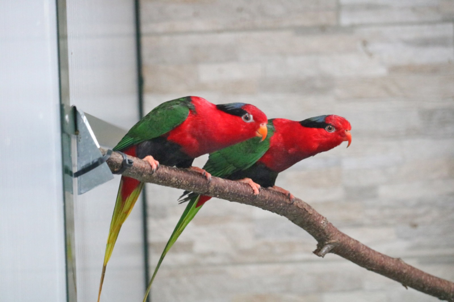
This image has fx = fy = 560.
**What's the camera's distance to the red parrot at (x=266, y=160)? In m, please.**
The camera is 0.635 m from the red parrot at (x=266, y=160).

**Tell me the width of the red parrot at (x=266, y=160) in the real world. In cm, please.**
8.0 cm or so.

